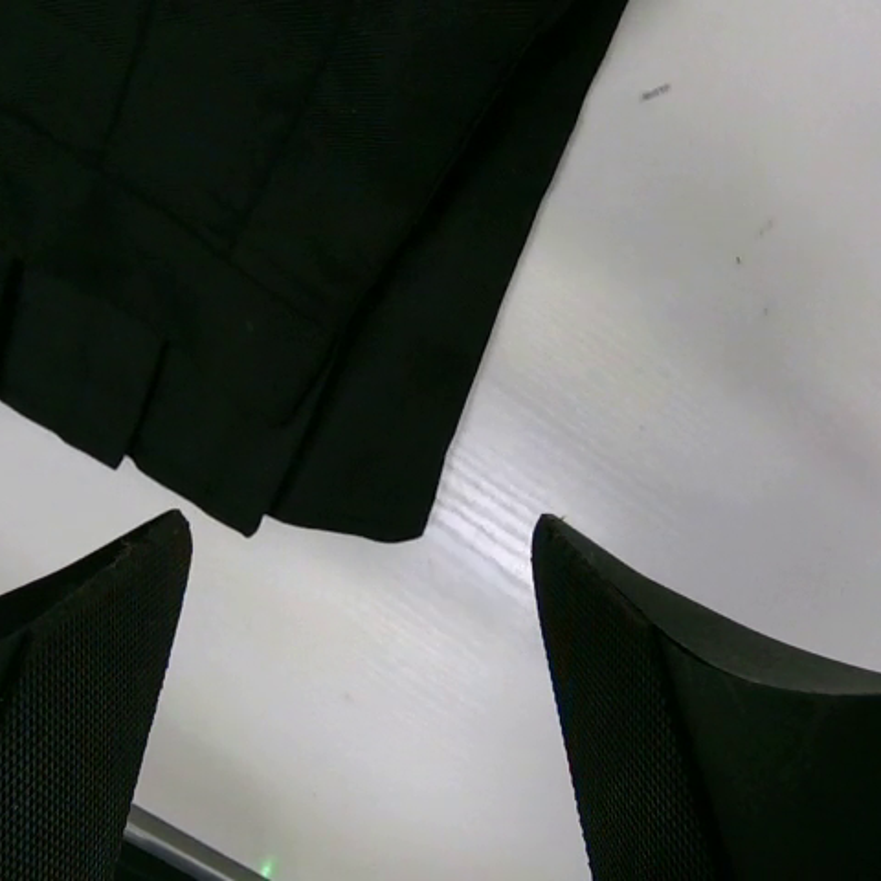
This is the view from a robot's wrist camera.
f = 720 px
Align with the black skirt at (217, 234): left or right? left
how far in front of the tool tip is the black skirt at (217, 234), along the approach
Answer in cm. 9.0 centimetres
